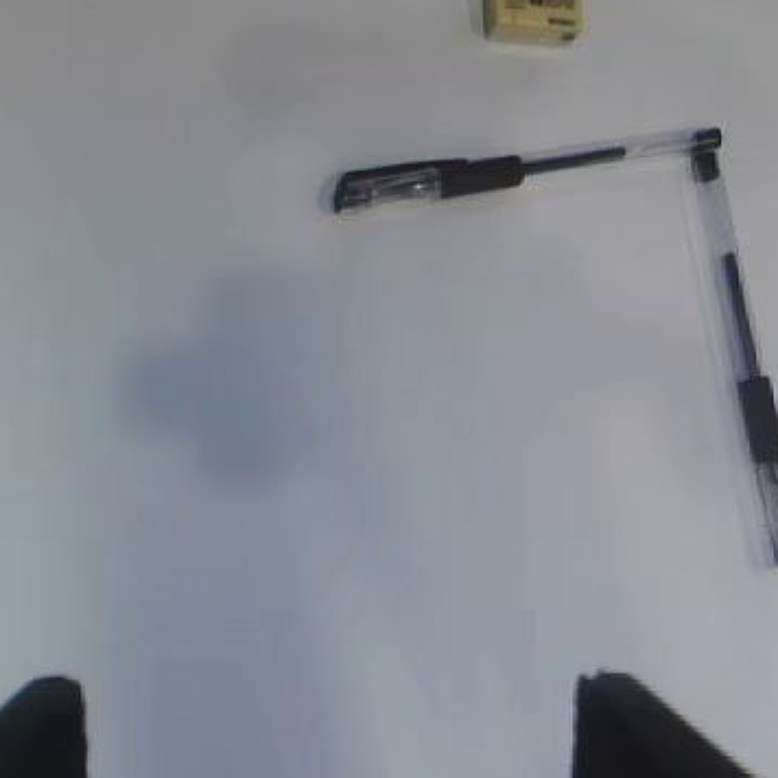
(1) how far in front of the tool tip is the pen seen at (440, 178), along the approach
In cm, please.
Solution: 26.5
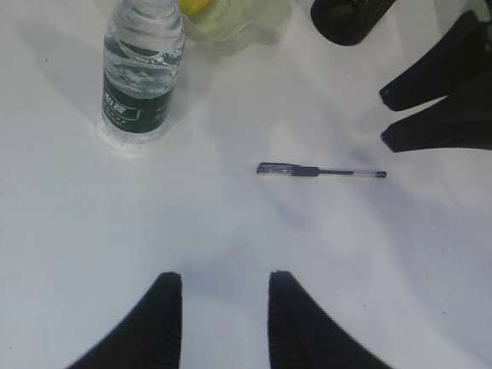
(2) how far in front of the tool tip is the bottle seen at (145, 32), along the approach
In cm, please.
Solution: 19.4
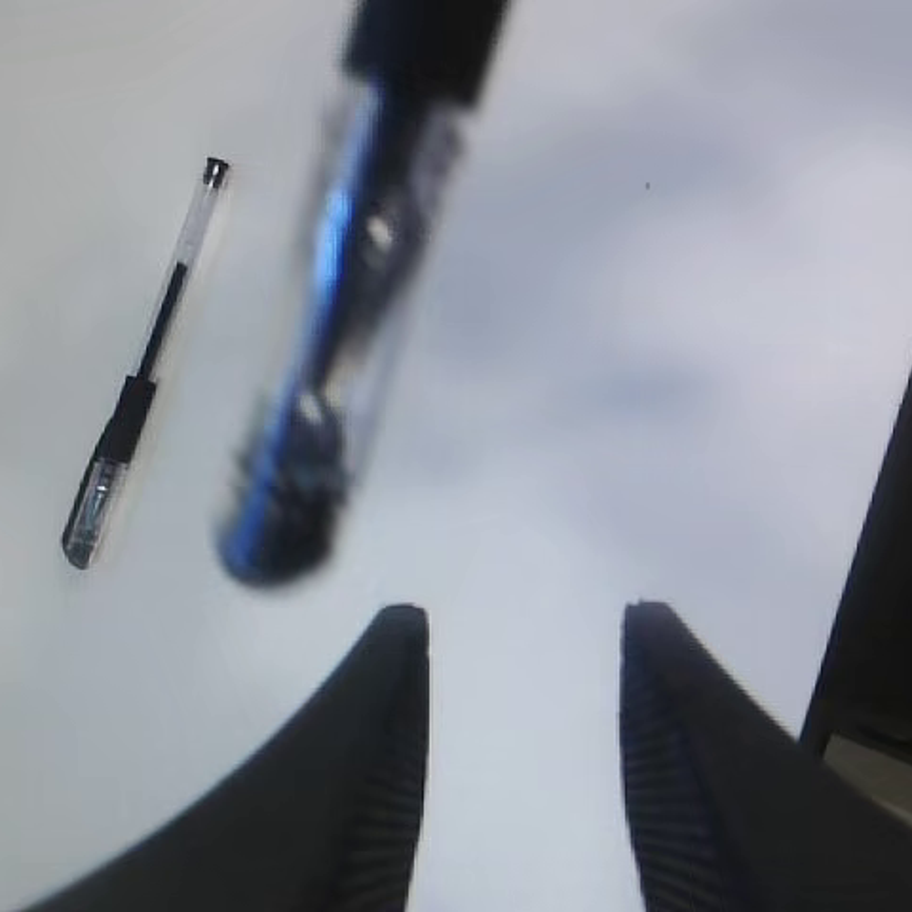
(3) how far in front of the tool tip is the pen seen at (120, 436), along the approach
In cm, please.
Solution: 20.0
